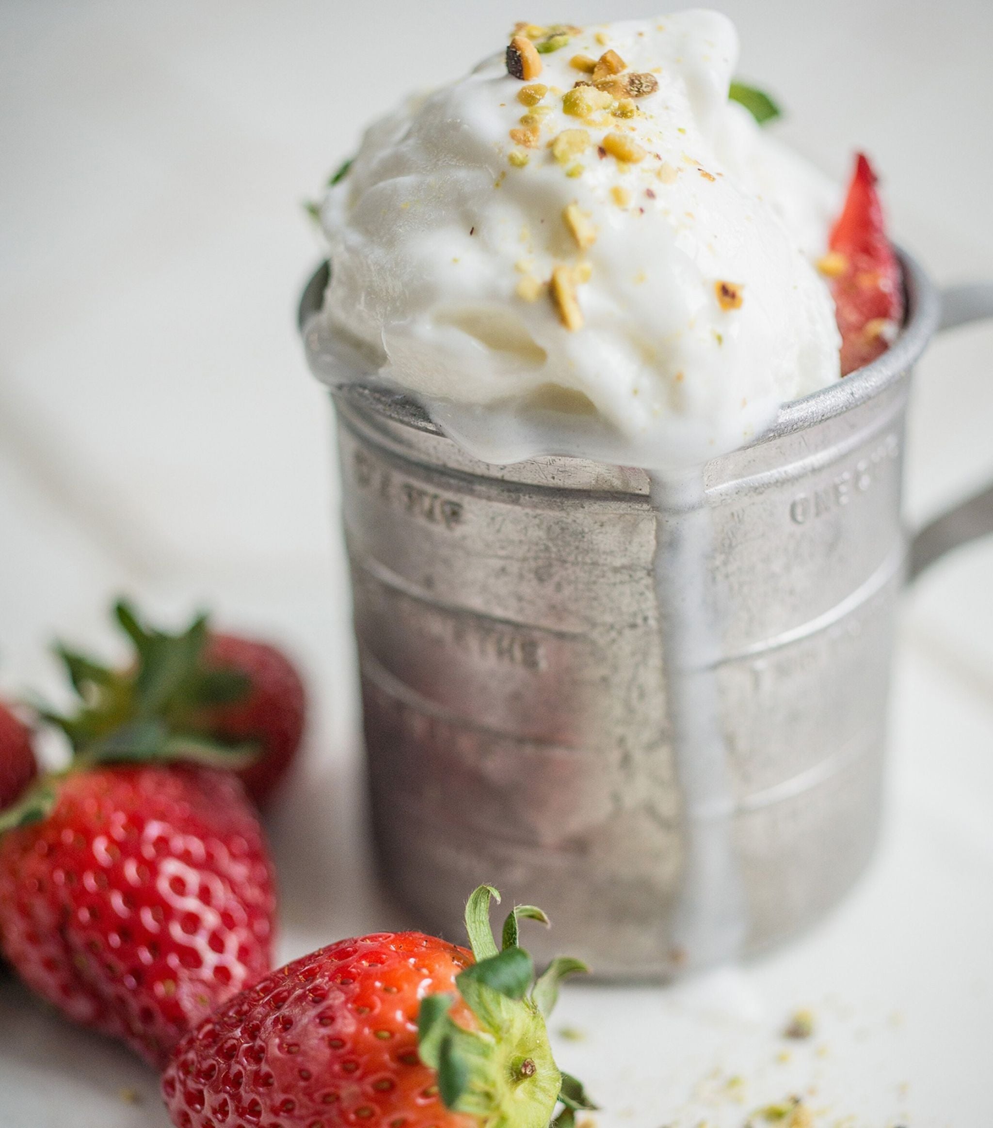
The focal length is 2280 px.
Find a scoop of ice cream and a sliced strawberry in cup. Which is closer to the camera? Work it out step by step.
Scoop of ice cream: at (586, 250), depth: about 27.7 cm
Sliced strawberry in cup: at (863, 273), depth: about 31.8 cm
Compare the depths: 27.7 < 31.8
Answer: scoop of ice cream
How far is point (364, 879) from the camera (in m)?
0.358
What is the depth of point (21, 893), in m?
0.313
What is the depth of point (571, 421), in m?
0.282
